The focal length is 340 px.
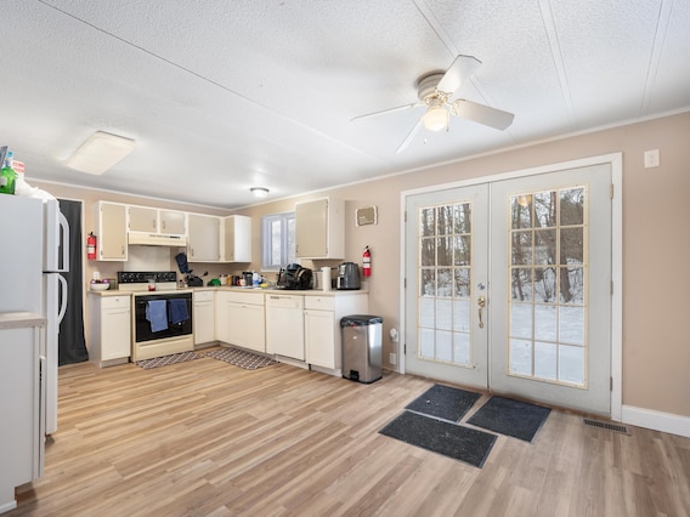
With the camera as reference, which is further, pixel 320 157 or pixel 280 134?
pixel 320 157

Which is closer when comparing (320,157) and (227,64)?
(227,64)

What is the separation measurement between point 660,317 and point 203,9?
11.4ft

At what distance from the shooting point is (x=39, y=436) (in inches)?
69.1

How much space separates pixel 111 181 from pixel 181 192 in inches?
33.8

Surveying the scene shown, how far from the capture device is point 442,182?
3.62 metres

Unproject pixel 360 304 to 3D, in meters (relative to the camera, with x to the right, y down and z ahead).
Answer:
(0.18, 0.55, 4.08)

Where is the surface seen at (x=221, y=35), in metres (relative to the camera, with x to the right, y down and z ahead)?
(-0.61, -1.11, 1.67)

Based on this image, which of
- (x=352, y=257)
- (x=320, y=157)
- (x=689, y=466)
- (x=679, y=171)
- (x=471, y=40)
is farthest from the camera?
(x=352, y=257)

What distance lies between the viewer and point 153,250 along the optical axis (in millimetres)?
5181

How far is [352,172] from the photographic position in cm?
401

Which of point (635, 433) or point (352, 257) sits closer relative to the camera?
point (635, 433)

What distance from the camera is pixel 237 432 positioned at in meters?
2.49

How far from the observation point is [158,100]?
7.48 feet

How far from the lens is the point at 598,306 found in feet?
8.90

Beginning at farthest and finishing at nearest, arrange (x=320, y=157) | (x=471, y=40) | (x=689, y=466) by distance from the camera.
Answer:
(x=320, y=157)
(x=689, y=466)
(x=471, y=40)

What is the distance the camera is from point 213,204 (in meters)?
5.91

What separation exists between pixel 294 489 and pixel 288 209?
13.2 feet

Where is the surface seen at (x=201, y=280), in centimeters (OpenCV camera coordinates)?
(-237, 37, 554)

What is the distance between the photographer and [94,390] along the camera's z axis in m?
3.40

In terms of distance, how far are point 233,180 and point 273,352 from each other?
2.28 m

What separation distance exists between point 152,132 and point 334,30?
1.95 metres

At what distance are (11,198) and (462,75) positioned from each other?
2682 mm
